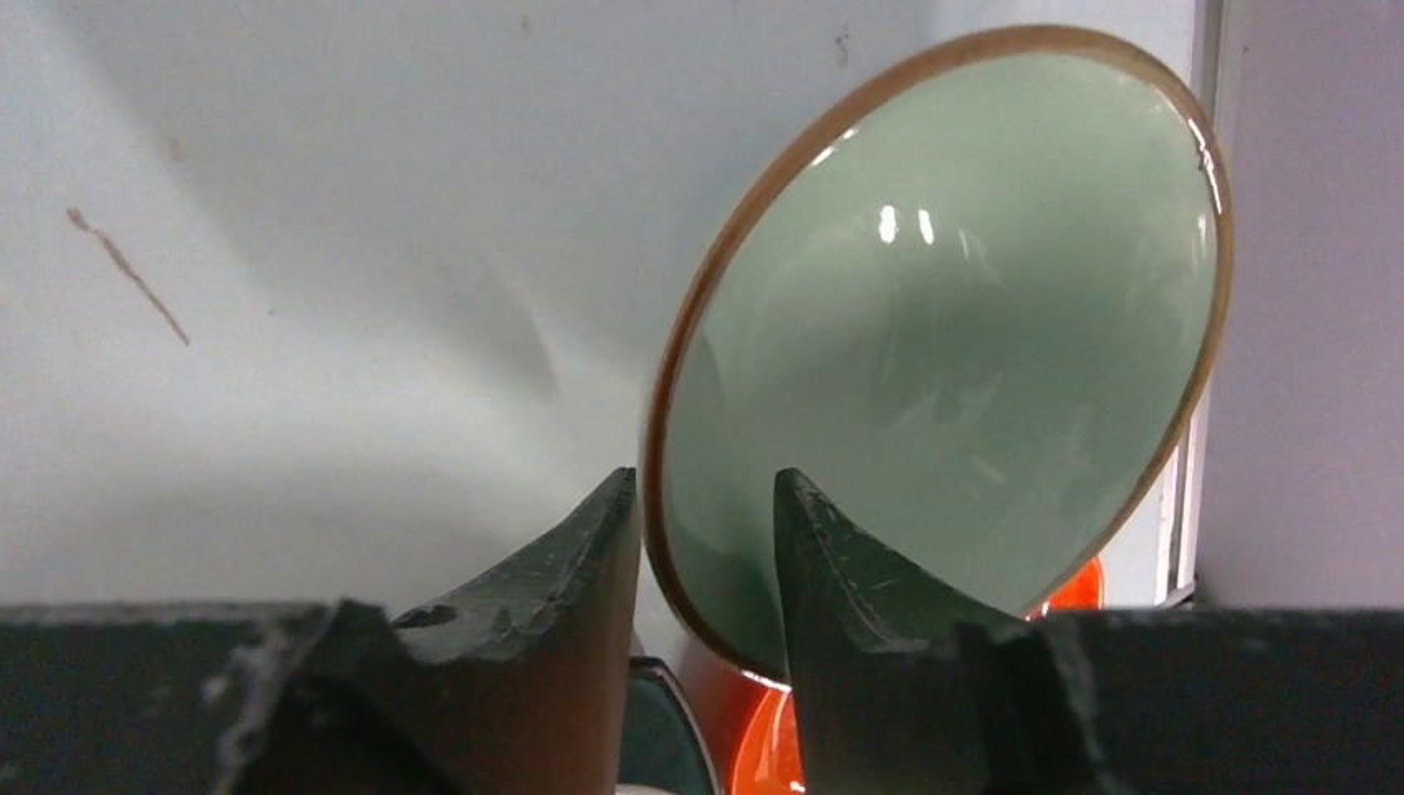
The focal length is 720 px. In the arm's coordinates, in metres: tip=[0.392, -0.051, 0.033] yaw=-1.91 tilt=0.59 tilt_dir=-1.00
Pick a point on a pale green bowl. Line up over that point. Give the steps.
Pale green bowl: pixel (942, 340)
Where the gripper would land: (704, 484)
Gap right in the picture ≈ 0.051 m
Gap up in the picture ≈ 0.026 m
Picture right, in the arm's axes = (cos(yaw), sin(yaw)) = (cos(-1.91), sin(-1.91)) = (-0.333, -0.943)
Picture up, in the arm's axes = (-sin(yaw), cos(yaw)) = (0.943, -0.333)
Move = gap right × picture right + gap up × picture up = 0.051 × (-0.333, -0.943) + 0.026 × (0.943, -0.333) = (0.008, -0.057) m
Goal = tip + move = (0.392, -0.051) + (0.008, -0.057) = (0.400, -0.108) m
Length of the move = √(0.008² + (-0.057)²) = 0.058 m
Already lined up (within 0.02 m)? 0.058 ≥ 0.02, so no
